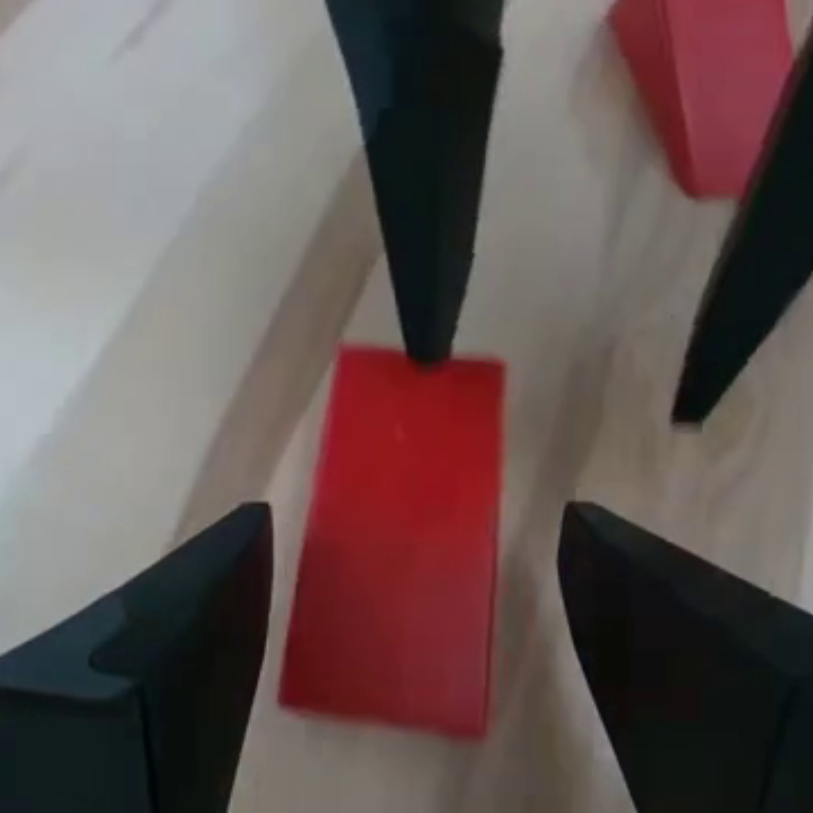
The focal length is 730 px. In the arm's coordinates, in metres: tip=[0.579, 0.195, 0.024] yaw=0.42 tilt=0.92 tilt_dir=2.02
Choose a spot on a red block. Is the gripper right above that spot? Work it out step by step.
Red block: pixel (389, 644)
Where the gripper would land: (416, 533)
Error right in the picture ≈ -0.004 m
Error up in the picture ≈ -0.016 m
Picture right, in the arm's axes = (cos(yaw), sin(yaw)) = (cos(0.42), sin(0.42)) = (0.913, 0.408)
Picture up, in the arm's axes = (-sin(yaw), cos(yaw)) = (-0.408, 0.913)
Move = error right × picture right + error up × picture up = -0.004 × (0.913, 0.408) + (-0.016) × (-0.408, 0.913) = (0.003, -0.016) m
New position = tip + move = (0.579, 0.195) + (0.003, -0.016) = (0.582, 0.179) m
Distance to move = √(0.003² + (-0.016)²) = 0.016 m
Lined up (within 0.02 m)? 0.016 < 0.02, so yes
